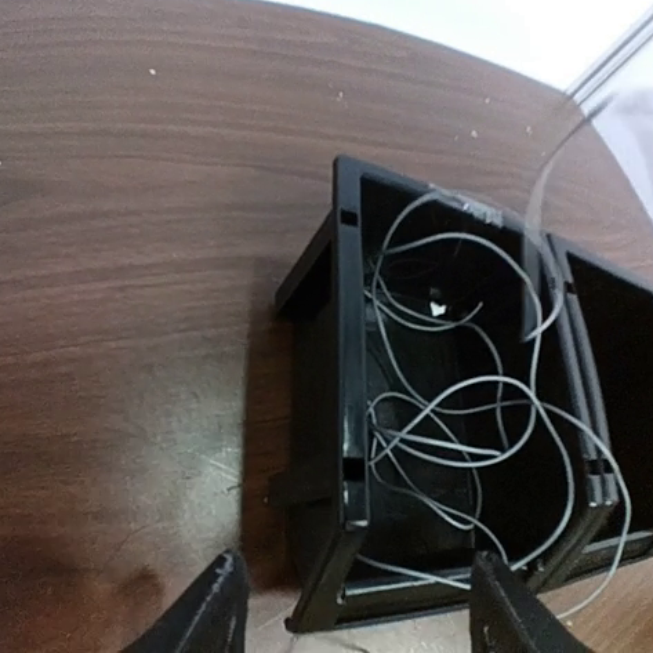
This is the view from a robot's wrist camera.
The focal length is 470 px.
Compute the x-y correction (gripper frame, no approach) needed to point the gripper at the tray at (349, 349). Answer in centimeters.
0.3 cm to the left; 2.3 cm up
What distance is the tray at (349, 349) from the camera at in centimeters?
~14.4 cm
